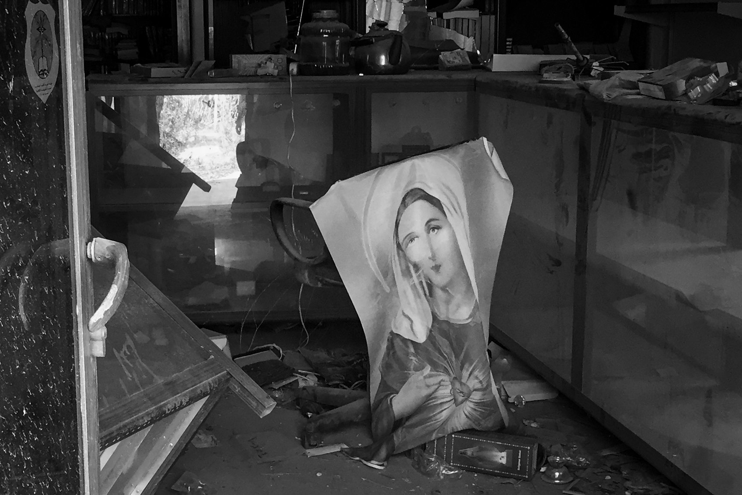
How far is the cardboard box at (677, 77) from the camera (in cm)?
225.8
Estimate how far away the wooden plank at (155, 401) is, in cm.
192.0
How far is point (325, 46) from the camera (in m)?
3.69
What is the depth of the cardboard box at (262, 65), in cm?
367.0
